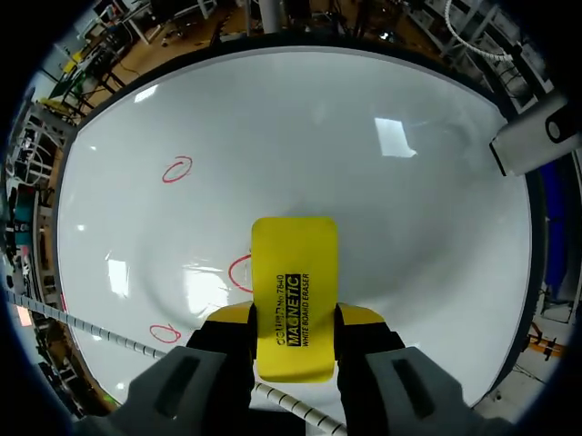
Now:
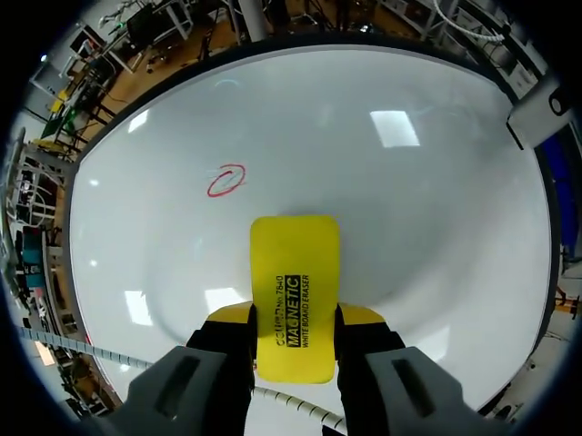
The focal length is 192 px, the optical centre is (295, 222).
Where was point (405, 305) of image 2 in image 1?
hidden
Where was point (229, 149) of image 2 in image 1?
[212, 135]
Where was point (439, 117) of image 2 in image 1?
[431, 133]
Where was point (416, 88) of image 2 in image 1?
[414, 100]
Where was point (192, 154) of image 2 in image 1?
[182, 135]
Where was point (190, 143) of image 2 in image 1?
[183, 123]
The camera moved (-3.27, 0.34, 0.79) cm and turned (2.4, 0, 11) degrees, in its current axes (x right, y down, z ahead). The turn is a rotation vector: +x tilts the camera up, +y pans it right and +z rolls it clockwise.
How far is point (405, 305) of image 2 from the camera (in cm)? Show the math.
In image 1: hidden, so can't triangulate
Estimated depth ≈ 11.6 cm
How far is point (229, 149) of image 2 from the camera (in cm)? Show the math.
In image 1: (212, 135)
Lens distortion: too large to triangulate
Estimated depth ≈ 14.0 cm
